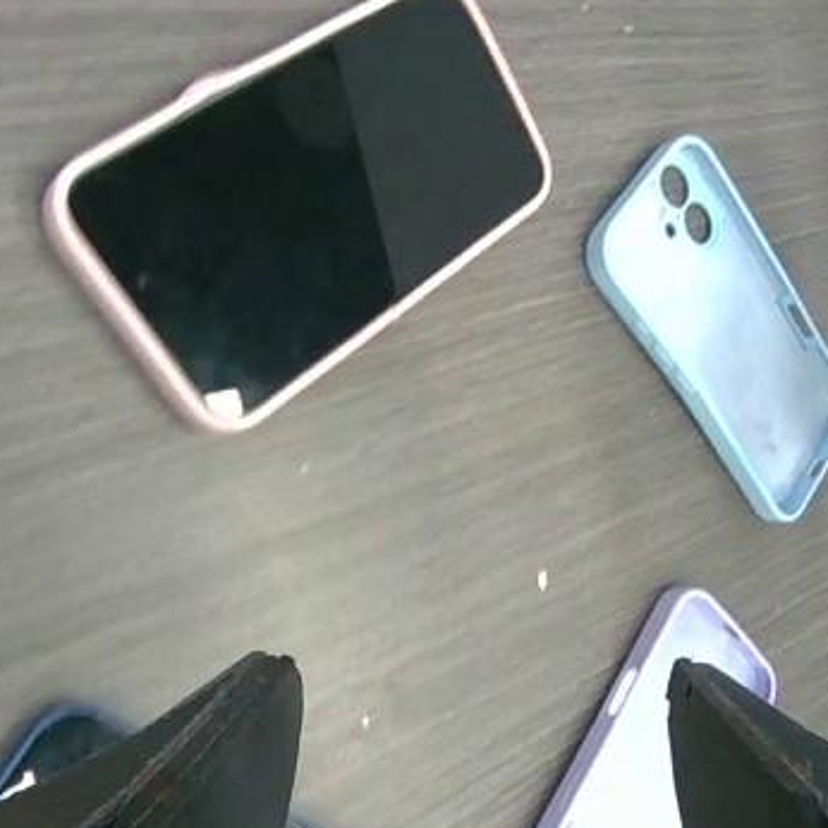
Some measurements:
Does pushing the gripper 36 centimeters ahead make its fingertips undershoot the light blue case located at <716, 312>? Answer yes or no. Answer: no
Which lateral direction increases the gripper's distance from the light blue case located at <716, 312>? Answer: left
